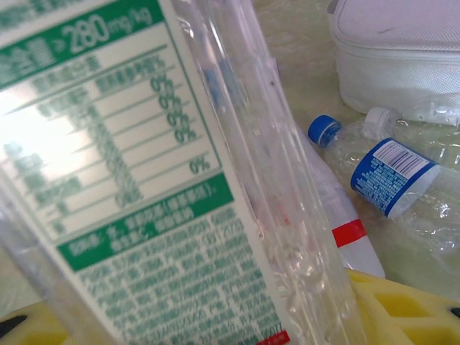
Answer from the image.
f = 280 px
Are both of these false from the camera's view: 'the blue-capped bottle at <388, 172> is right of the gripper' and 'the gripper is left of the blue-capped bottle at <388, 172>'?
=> no
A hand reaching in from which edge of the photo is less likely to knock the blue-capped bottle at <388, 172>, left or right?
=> left
